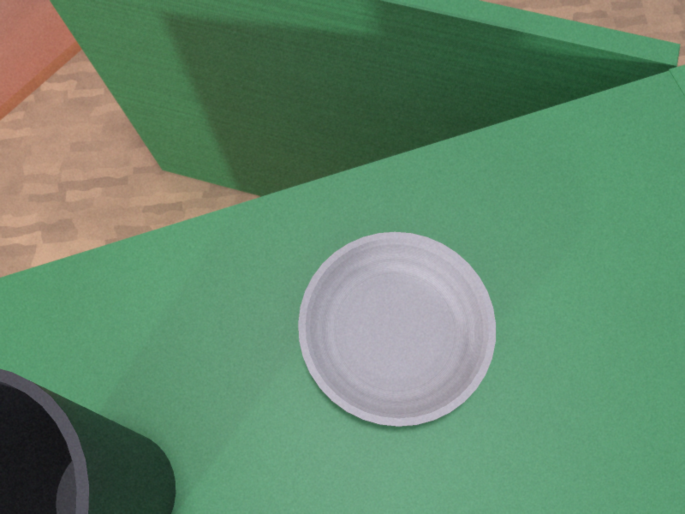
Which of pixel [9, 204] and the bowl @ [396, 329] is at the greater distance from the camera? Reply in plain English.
Pixel [9, 204] is more distant.
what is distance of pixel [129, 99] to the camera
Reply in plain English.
53.0 centimetres, roughly.
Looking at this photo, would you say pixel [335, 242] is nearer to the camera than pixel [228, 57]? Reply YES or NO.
YES
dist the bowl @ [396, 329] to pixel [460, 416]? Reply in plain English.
Somewhere around 4.5 centimetres.
